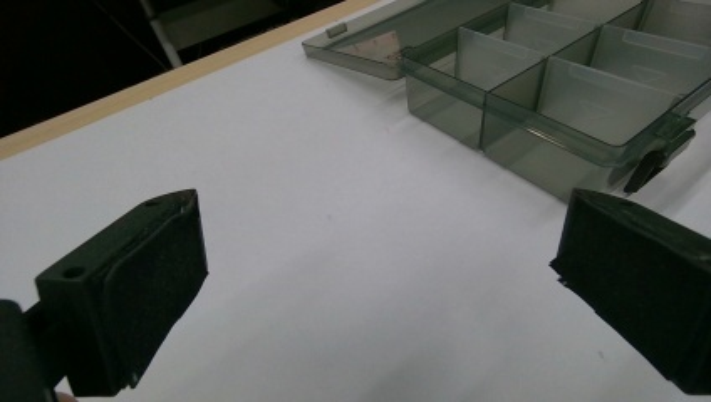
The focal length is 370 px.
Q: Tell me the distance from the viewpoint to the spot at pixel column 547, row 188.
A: I'd say 7.2 inches.
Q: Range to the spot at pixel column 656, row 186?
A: Depth: 7.0 inches.
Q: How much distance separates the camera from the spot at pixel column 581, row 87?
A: Maybe 7.4 inches.
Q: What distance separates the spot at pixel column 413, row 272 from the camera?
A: Around 6.5 inches.
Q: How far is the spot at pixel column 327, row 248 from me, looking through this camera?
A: 7.1 inches or so.
